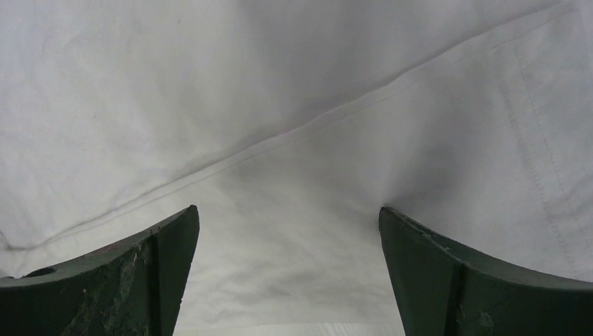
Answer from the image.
depth order point (214, 146) vs point (175, 271) - farther: Point (214, 146).
point (440, 243) observed depth: 97 mm.
point (52, 201) z distance from camera: 237 mm.
point (191, 301) z-depth: 239 mm.
